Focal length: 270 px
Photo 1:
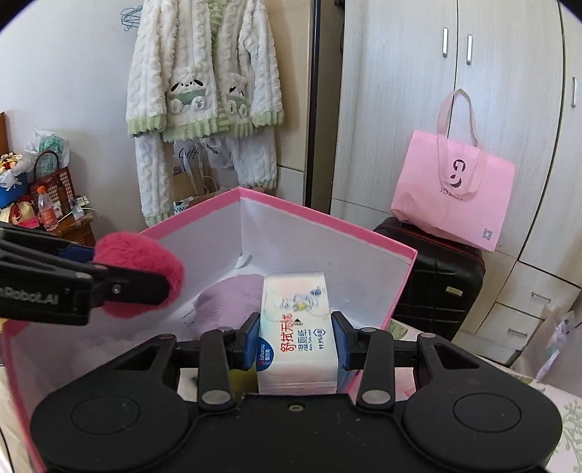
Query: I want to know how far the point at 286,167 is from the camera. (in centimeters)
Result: Around 111.5 cm
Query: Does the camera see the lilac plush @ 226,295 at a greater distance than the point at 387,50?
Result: No
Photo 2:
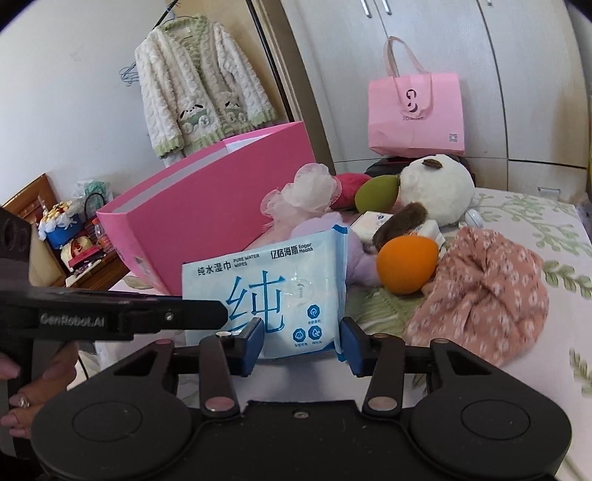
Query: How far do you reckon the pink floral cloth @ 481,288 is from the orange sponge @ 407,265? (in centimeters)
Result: Around 5.4 cm
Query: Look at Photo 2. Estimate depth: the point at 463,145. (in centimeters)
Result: Around 63.0 cm
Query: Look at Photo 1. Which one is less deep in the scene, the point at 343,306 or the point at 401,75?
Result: The point at 343,306
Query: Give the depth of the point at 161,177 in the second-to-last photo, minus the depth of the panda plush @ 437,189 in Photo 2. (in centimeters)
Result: 57.8 cm
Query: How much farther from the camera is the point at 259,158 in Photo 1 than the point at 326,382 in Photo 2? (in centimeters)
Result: 90.1 cm
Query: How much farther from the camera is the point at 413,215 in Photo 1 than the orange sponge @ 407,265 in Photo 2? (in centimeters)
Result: 49.9 cm
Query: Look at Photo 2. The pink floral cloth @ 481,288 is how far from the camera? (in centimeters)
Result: Around 13.4 cm
